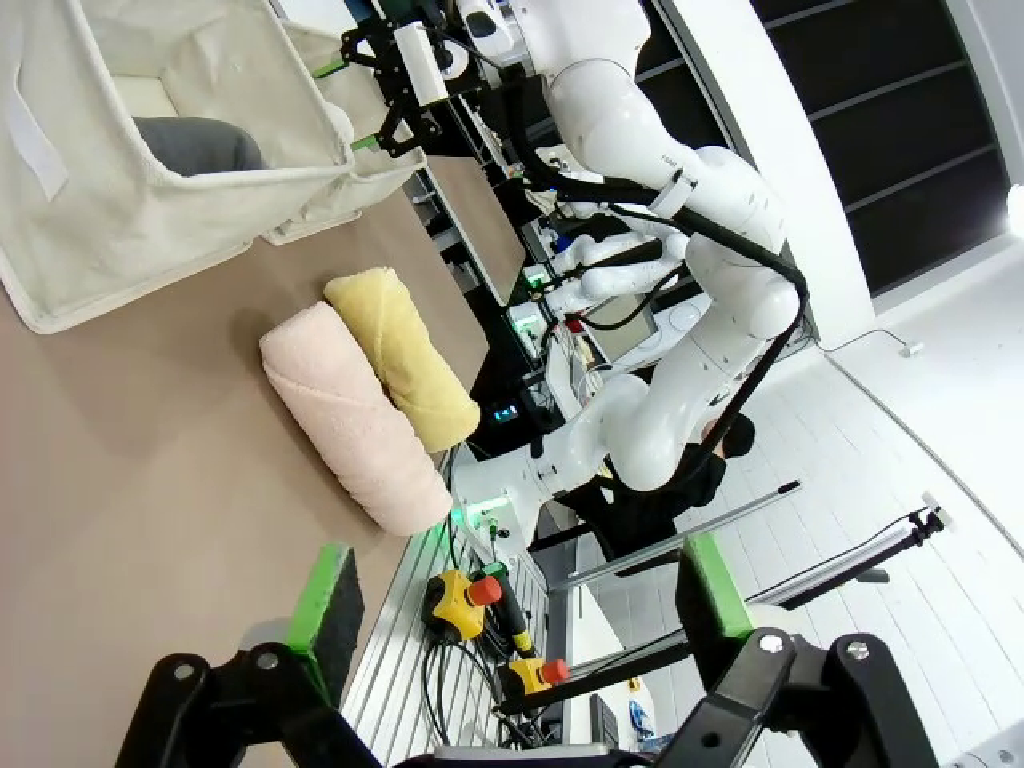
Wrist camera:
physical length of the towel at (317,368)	8.2 inches.
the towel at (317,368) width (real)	2.8 inches.
